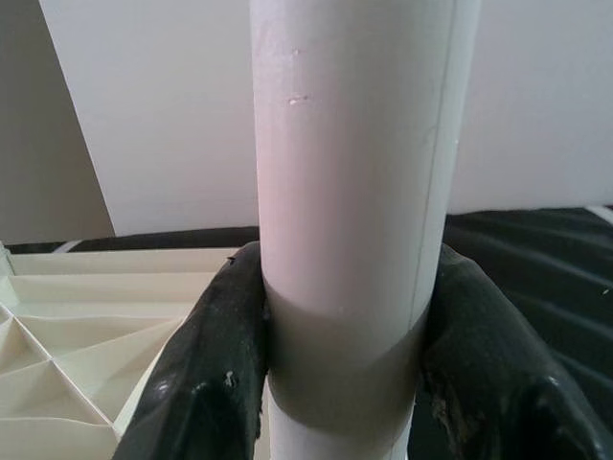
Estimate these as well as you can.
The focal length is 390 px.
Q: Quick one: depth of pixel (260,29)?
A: ~62 millimetres
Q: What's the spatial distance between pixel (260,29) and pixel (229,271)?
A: ~44 millimetres
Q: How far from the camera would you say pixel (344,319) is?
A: ~65 millimetres
